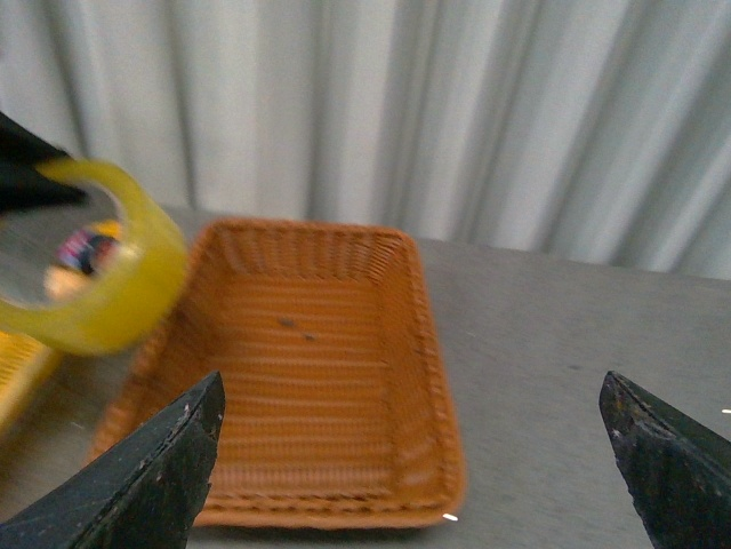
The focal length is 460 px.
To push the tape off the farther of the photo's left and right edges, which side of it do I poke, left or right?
left

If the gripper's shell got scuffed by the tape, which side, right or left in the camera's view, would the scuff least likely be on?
right

